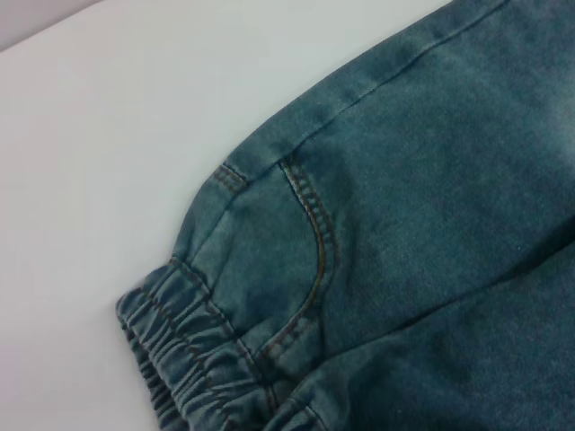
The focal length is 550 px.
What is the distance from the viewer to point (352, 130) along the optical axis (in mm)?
306

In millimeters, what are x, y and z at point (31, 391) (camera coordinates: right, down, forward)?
(-130, 90, 287)

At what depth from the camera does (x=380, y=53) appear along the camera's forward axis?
319 mm

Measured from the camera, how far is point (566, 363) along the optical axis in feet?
0.831

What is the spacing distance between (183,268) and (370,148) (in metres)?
0.121

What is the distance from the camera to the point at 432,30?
32.1cm

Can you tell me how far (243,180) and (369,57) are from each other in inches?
4.09

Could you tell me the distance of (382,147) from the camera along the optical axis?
302mm

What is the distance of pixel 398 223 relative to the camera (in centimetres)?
28.8

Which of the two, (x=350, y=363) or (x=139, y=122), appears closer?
(x=350, y=363)

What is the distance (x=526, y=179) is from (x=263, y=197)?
138 mm

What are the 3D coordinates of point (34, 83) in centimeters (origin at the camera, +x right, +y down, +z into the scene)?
(-15.4, -8.5, 34.6)

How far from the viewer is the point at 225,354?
27.1cm

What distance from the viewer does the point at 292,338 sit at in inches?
10.80

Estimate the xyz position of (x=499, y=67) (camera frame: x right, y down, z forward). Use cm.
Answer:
(12.3, -8.5, 31.2)

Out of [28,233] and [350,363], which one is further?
[28,233]

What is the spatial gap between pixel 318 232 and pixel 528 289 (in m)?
0.105

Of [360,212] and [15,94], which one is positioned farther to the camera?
[15,94]

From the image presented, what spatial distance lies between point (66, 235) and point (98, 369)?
0.078 m

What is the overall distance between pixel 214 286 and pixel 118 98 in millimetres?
137

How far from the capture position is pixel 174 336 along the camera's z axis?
27.5cm
